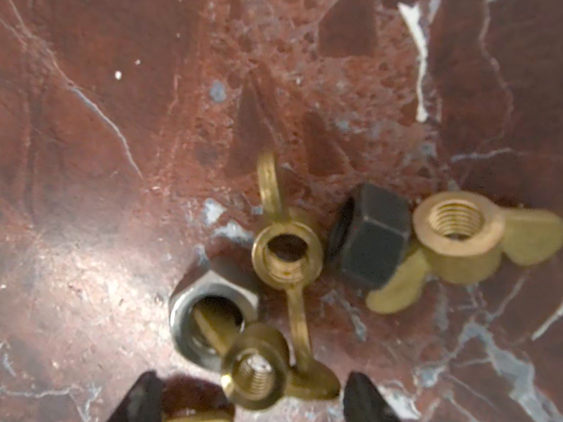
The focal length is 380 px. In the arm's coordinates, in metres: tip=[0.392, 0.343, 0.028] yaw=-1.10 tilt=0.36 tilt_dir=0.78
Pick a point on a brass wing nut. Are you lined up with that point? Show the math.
Brass wing nut: at (255, 375)
Spot straight below the gripper: (253, 388)
Gap right in the image: about 0.001 m
Gap up in the image: about 0.008 m
Image right, in the arm's axes = (cos(yaw), sin(yaw)) = (cos(-1.10), sin(-1.10)) = (0.454, -0.891)
Image up, in the arm's axes = (-sin(yaw), cos(yaw)) = (0.891, 0.454)
Move = gap right * image right + gap up * image up = 0.001 * (0.454, -0.891) + 0.008 * (0.891, 0.454) = (0.008, 0.003) m
New position = tip + move = (0.392, 0.343) + (0.008, 0.003) = (0.400, 0.346) m
Distance to move = sqrt(0.008^2 + 0.003^2) = 0.009 m
Lined up (within 0.02 m)? 0.009 < 0.02, so yes
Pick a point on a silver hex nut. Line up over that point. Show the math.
Silver hex nut: at (182, 325)
Spot straight below the gripper: (253, 388)
Gap right in the image: about -0.019 m
Gap up in the image: about 0.013 m
Image right, in the arm's axes = (cos(yaw), sin(yaw)) = (cos(-1.10), sin(-1.10)) = (0.454, -0.891)
Image up, in the arm's axes = (-sin(yaw), cos(yaw)) = (0.891, 0.454)
Move = gap right * image right + gap up * image up = -0.019 * (0.454, -0.891) + 0.013 * (0.891, 0.454) = (0.003, 0.023) m
New position = tip + move = (0.392, 0.343) + (0.003, 0.023) = (0.395, 0.366) m
Distance to move = sqrt(0.003^2 + 0.023^2) = 0.023 m
Lined up before moving (within 0.02 m)? 0.023 >= 0.02, so no
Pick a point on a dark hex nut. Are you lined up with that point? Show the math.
Dark hex nut: at (369, 242)
Spot straight below the gripper: (253, 388)
Gap right in the image: about 0.025 m
Gap up in the image: about 0.038 m
Image right, in the arm's axes = (cos(yaw), sin(yaw)) = (cos(-1.10), sin(-1.10)) = (0.454, -0.891)
Image up, in the arm's axes = (-sin(yaw), cos(yaw)) = (0.891, 0.454)
Move = gap right * image right + gap up * image up = 0.025 * (0.454, -0.891) + 0.038 * (0.891, 0.454) = (0.045, -0.005) m
New position = tip + move = (0.392, 0.343) + (0.045, -0.005) = (0.437, 0.338) m
Distance to move = sqrt(0.045^2 + (-0.005)^2) = 0.045 m
Lined up (within 0.02 m)? 0.045 >= 0.02, so no
